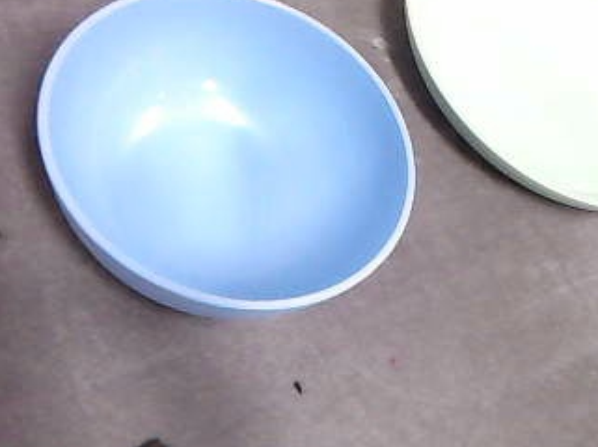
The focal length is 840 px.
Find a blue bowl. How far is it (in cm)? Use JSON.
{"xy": [230, 157], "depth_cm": 35.8}
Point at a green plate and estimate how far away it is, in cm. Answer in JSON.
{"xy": [561, 54], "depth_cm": 48.0}
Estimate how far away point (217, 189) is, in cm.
35.0
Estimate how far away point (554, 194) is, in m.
0.415
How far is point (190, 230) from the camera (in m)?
0.337
